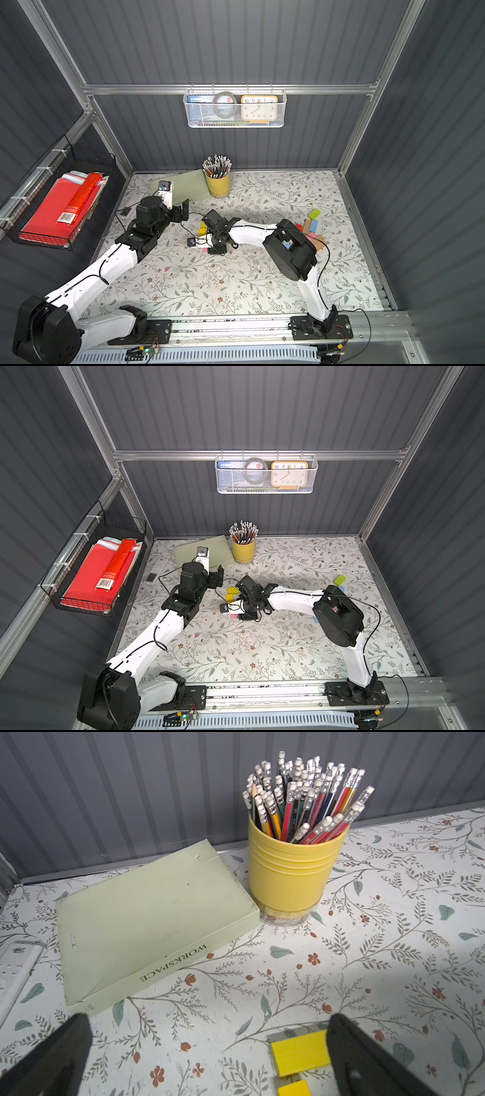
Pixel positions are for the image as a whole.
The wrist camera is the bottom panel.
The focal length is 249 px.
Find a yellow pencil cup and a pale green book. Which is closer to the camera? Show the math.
Yellow pencil cup: pixel (291, 877), depth ≈ 29.6 cm
Pale green book: pixel (152, 924), depth ≈ 35.5 cm
Depths: 29.6 < 35.5
Closer: yellow pencil cup
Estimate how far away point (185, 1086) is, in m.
0.268
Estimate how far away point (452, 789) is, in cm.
53.4
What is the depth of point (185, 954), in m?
0.339
